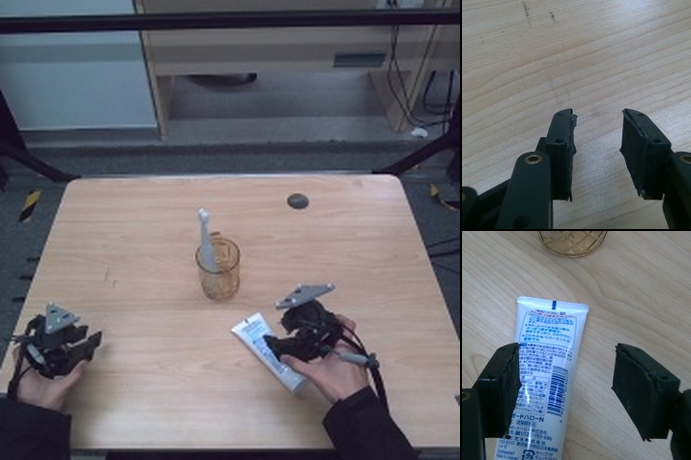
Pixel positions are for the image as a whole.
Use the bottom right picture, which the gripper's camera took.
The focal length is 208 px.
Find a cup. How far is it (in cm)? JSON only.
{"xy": [574, 242], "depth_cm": 19.0}
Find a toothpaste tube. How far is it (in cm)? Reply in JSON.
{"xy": [550, 341], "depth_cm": 16.6}
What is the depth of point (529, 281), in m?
0.197
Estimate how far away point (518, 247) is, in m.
0.212
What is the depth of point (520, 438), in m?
0.138
